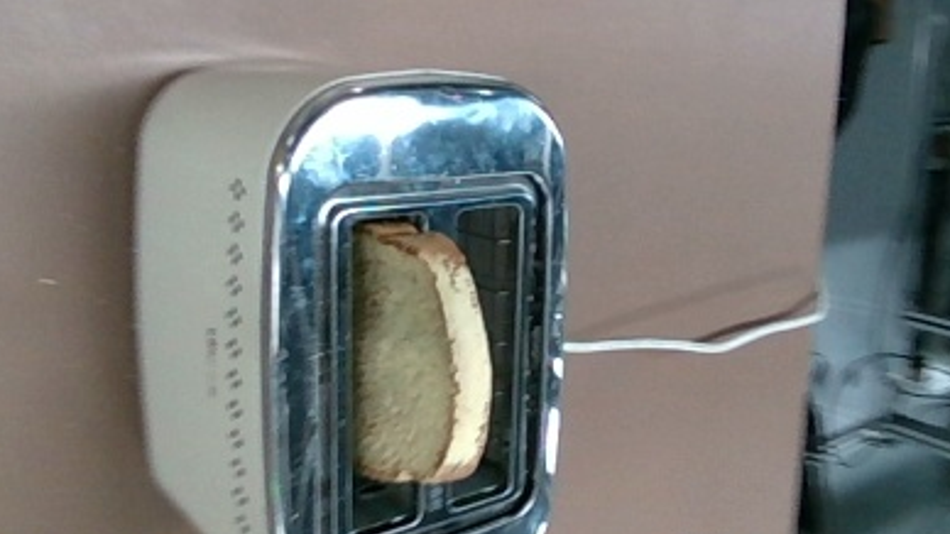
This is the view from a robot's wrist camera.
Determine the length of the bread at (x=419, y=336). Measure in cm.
My estimate is 10.1 centimetres.
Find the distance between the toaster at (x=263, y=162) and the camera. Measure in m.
Estimated at 0.360 metres.
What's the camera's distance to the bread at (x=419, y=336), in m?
0.374 metres.
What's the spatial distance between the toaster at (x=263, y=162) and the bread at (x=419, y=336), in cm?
Roughly 9.1 centimetres.
